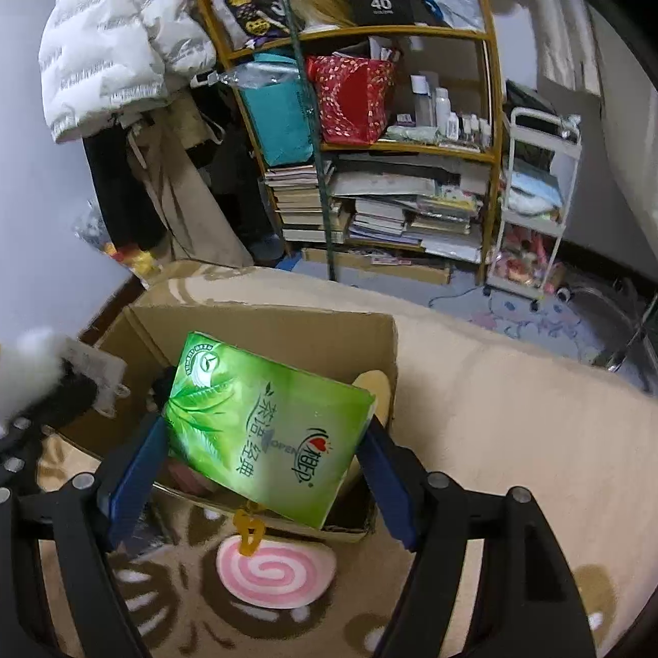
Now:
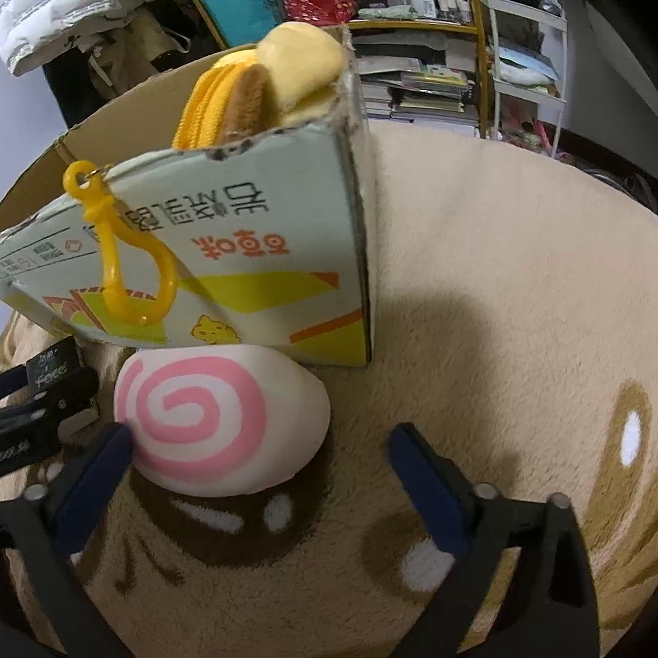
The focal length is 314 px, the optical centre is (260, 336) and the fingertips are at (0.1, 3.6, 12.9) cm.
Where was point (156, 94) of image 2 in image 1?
[238, 319]
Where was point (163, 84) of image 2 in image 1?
[246, 316]
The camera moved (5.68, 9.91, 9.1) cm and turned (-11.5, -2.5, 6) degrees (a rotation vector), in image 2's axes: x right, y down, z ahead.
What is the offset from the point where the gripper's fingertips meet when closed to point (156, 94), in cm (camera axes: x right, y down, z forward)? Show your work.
Same point in image 1: (238, 319)
Lens distortion: too large to triangulate
Depth by eye ≈ 15.3 cm
Right of the camera ≈ -6.9 cm
Down from the camera ≈ -16.1 cm
Offset = (right, down, depth) - fingertips = (-6.9, -16.1, 15.3) - (0.1, 3.6, 12.9) = (-7.0, -19.7, 2.4) cm
Between the fingers? no
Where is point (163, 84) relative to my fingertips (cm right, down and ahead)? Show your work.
Same point in image 1: (246, 316)
Lens distortion: too large to triangulate
Depth by eye ≈ 14.7 cm
Right of the camera ≈ -6.3 cm
Down from the camera ≈ -16.3 cm
Offset = (right, down, depth) - fingertips = (-6.3, -16.3, 14.7) - (0.1, 3.6, 12.9) = (-6.4, -19.9, 1.8) cm
Between the fingers? no
